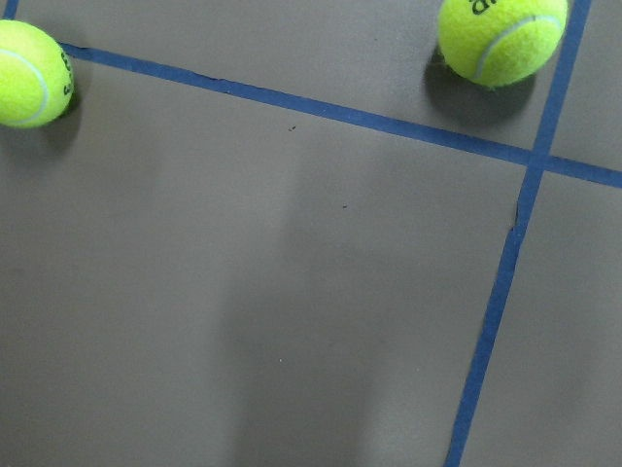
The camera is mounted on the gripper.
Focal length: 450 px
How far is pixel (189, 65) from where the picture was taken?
12.7 inches, roughly.
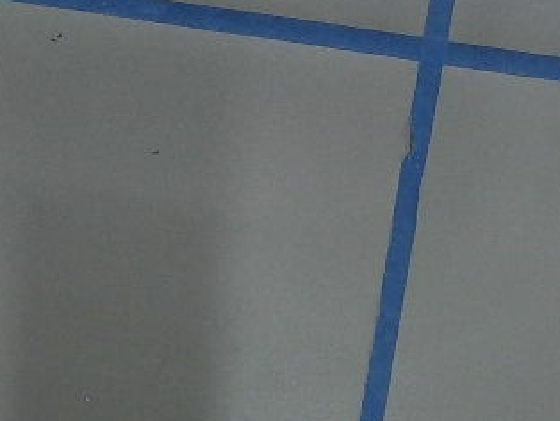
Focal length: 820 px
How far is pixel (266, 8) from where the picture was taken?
13.4 inches, roughly.
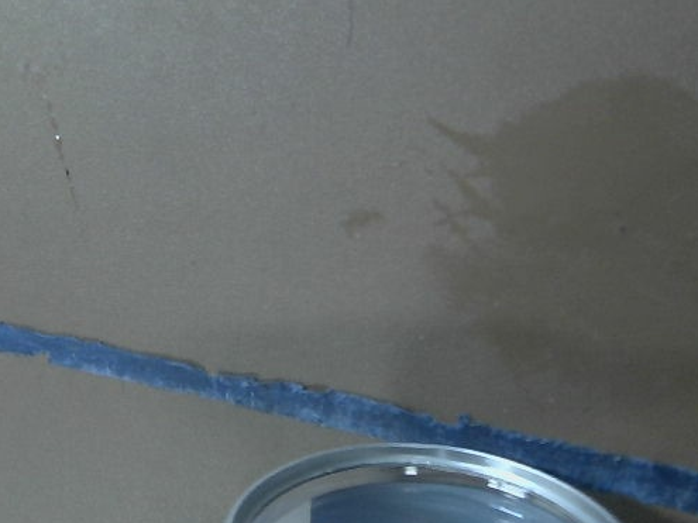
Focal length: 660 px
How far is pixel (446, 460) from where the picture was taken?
6.0 inches, roughly.
